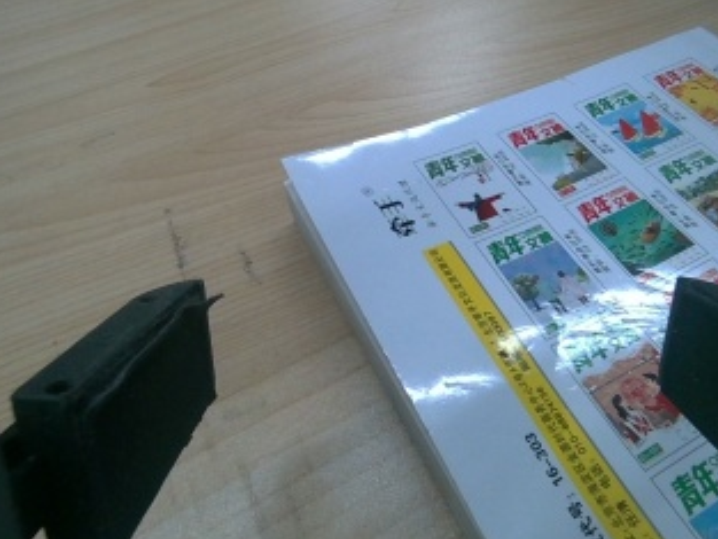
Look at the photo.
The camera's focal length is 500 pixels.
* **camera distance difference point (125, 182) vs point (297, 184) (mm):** 42
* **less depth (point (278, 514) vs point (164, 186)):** point (278, 514)
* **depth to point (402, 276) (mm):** 139
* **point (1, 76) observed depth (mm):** 246
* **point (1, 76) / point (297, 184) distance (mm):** 189
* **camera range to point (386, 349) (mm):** 127
